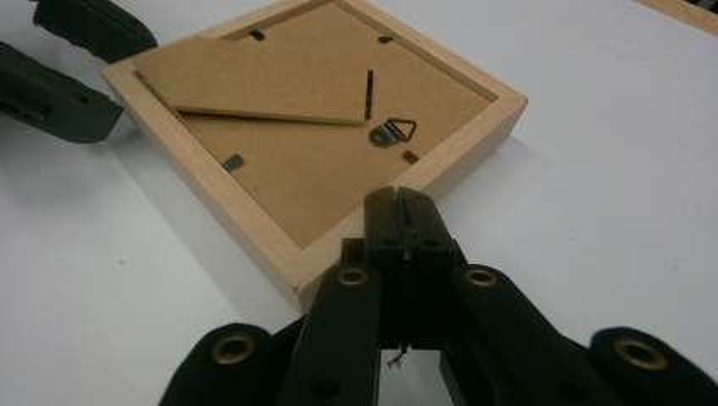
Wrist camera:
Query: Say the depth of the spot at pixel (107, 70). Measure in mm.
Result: Roughly 140 millimetres
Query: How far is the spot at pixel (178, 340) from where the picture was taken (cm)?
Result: Roughly 11.6 centimetres
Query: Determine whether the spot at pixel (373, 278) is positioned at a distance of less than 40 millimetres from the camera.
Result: No
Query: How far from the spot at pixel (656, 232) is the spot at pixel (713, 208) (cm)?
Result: Roughly 3.6 centimetres
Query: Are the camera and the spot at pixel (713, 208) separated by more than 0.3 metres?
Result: No
